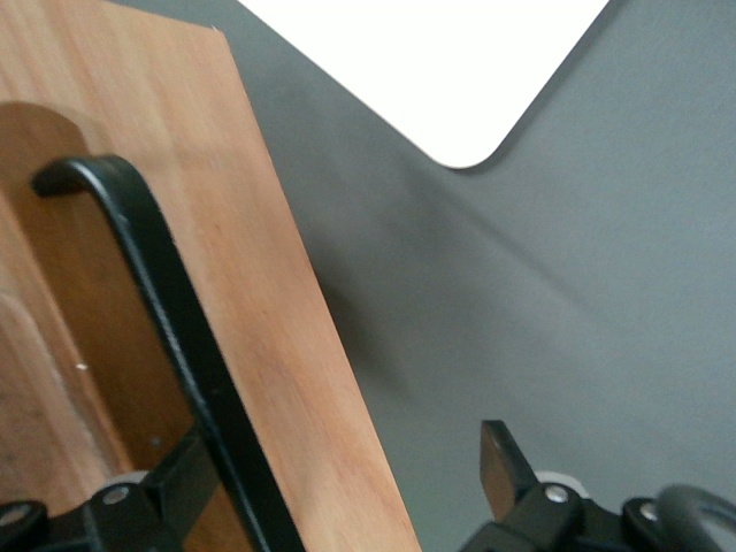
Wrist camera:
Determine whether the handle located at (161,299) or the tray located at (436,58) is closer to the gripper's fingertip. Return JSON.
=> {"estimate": "handle"}
